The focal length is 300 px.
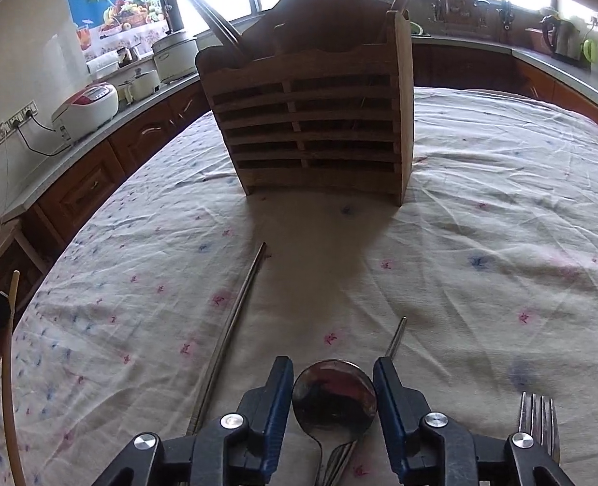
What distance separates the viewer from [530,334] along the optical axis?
0.11m

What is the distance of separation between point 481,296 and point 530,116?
37.0cm

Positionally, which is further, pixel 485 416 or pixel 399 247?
pixel 399 247

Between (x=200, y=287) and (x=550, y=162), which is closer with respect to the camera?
(x=200, y=287)

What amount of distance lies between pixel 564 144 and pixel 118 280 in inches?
20.15

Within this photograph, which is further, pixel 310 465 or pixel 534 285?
pixel 534 285

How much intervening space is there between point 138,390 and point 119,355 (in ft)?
0.12

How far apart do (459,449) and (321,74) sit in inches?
7.80

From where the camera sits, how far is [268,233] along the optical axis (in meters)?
0.22

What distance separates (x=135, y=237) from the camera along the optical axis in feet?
0.89

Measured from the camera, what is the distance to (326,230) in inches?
8.07

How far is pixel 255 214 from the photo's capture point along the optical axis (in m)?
0.24

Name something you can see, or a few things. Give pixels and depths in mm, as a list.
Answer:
- metal spoon (334,404): 96 mm
- wooden utensil holder (315,120): 195 mm
- metal chopstick (229,328): 162 mm

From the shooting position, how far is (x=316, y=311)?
0.16 m

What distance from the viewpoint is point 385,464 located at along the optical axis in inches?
3.61

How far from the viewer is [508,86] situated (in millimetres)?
916

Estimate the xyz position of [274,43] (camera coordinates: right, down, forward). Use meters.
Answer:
(-0.020, -0.133, 0.165)

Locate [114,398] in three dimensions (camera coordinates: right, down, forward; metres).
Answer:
(-0.120, 0.090, 0.142)
